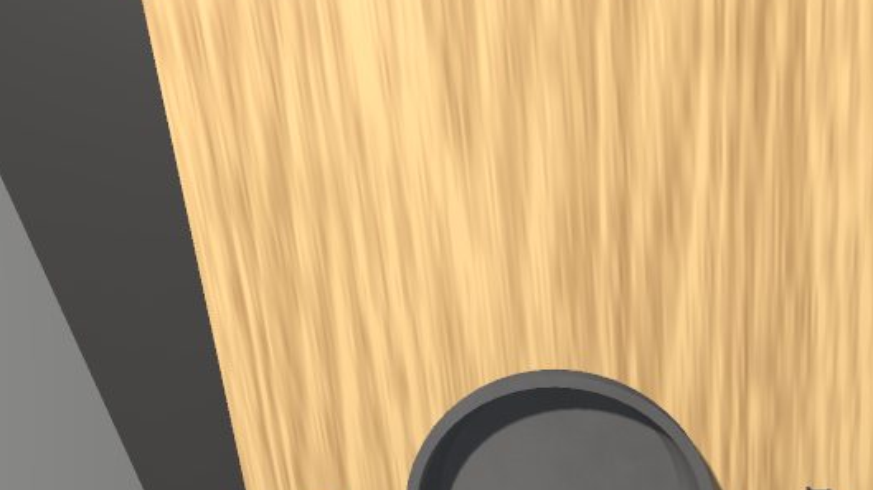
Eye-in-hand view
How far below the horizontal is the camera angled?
74°
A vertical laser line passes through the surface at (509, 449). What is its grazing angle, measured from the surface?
90°
